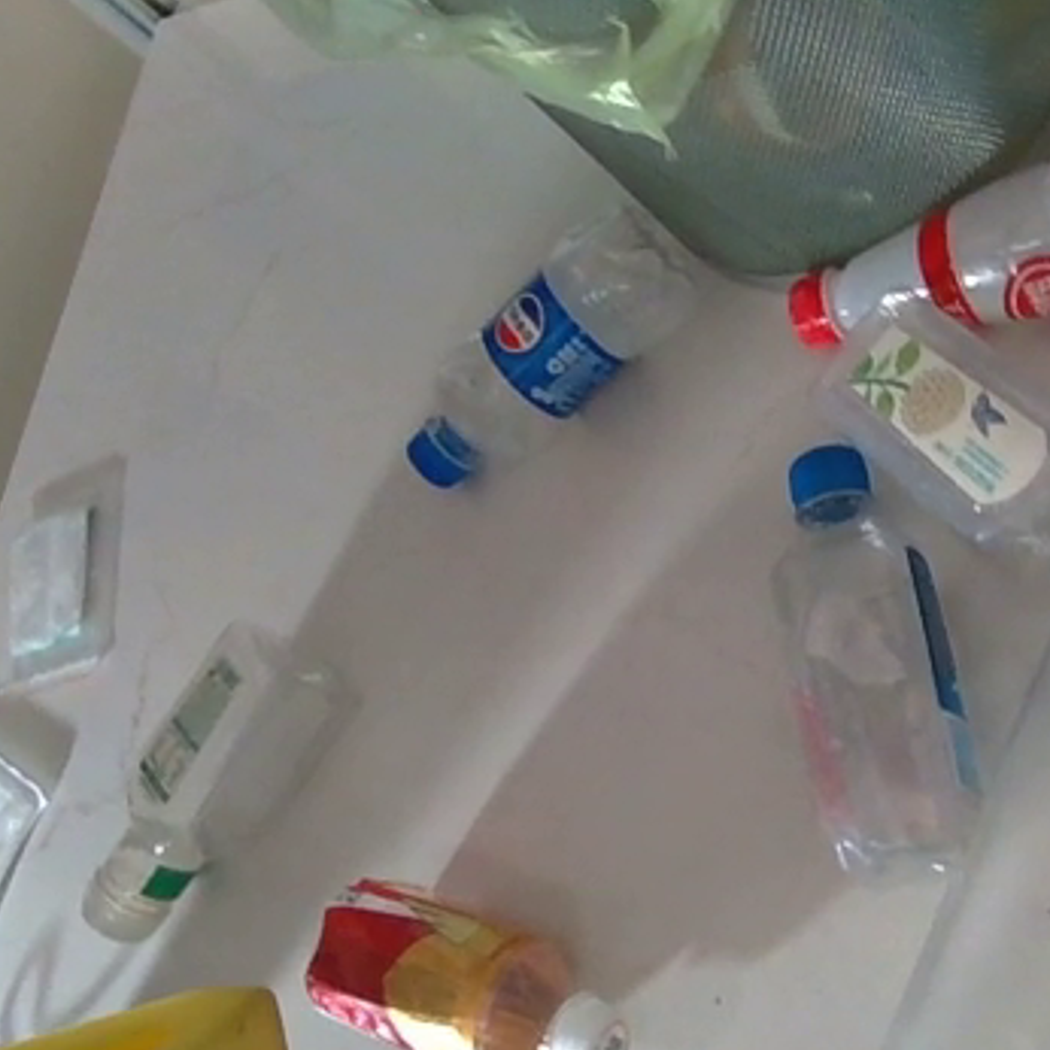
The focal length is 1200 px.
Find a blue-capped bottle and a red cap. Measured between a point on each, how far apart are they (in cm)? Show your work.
Blue-capped bottle: at (614, 289), depth: about 51.0 cm
Red cap: at (808, 311), depth: about 48.9 cm
Gap in the image plane: about 8.2 cm
Depth gap = 51.0 - 48.9 = 2.1 cm
Distance = sqrt(gap in the image plane^2 + depth gap^2) = sqrt(8.2^2 + 2.1^2) = 8.5 cm
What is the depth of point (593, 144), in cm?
45.9
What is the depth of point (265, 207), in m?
0.740
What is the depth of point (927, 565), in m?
0.439
